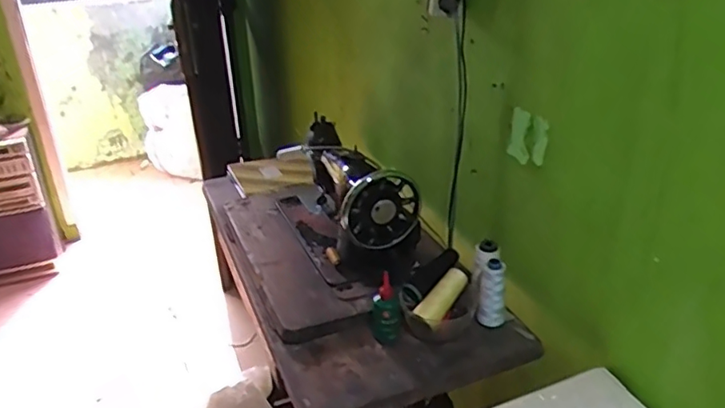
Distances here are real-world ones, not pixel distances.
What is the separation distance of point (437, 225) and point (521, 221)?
0.399 m

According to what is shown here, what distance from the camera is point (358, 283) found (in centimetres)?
106.1

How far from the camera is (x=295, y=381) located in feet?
2.912

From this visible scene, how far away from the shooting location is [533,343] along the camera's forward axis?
94.4cm

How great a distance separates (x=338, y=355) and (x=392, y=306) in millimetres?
115

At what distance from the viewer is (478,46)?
103.4 cm

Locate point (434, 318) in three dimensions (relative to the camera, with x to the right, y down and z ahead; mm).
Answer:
(114, 179, 929)

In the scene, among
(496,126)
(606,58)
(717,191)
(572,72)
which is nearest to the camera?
(717,191)

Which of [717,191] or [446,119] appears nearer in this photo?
[717,191]

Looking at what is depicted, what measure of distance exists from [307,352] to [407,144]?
1.995 ft

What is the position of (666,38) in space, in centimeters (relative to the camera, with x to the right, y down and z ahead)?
(33.5, -18.2, 65.1)

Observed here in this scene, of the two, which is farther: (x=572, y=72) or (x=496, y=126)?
(x=496, y=126)

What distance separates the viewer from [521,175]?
982 mm

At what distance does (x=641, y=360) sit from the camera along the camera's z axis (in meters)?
0.802

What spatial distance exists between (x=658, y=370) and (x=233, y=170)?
1088 mm

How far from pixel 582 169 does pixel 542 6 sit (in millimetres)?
238

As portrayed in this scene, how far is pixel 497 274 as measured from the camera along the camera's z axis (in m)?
0.937

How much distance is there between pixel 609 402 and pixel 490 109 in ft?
1.682

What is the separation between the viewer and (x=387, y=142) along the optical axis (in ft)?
4.801

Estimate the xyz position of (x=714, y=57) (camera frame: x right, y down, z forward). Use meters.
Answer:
(0.363, -0.152, 0.610)

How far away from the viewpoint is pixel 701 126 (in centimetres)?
64.4

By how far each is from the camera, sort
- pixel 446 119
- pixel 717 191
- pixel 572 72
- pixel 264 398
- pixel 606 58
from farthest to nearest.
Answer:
1. pixel 264 398
2. pixel 446 119
3. pixel 572 72
4. pixel 606 58
5. pixel 717 191

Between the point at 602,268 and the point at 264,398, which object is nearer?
the point at 602,268
